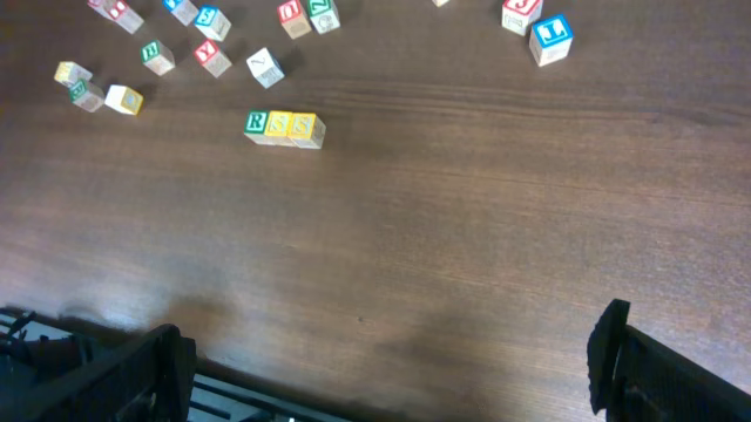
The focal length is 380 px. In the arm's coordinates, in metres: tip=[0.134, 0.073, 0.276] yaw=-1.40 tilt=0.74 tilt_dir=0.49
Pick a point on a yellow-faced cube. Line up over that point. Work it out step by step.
Yellow-faced cube: at (309, 128)
Spot straight below the gripper: (456, 324)
Offset right in the picture ≈ -0.149 m
Offset up in the picture ≈ 0.210 m
Picture right, in the arm's axes = (cos(yaw), sin(yaw)) = (cos(-1.40), sin(-1.40)) = (0.170, -0.985)
Picture up, in the arm's axes = (-sin(yaw), cos(yaw)) = (0.985, 0.170)
Move = offset right * picture right + offset up * picture up = -0.149 * (0.170, -0.985) + 0.210 * (0.985, 0.170) = (0.182, 0.182) m
New position = tip + move = (0.134, 0.073) + (0.182, 0.182) = (0.316, 0.255) m
Distance to move = sqrt(0.182^2 + 0.182^2) = 0.257 m
Already lined up (within 0.02 m)? 0.257 >= 0.02, so no
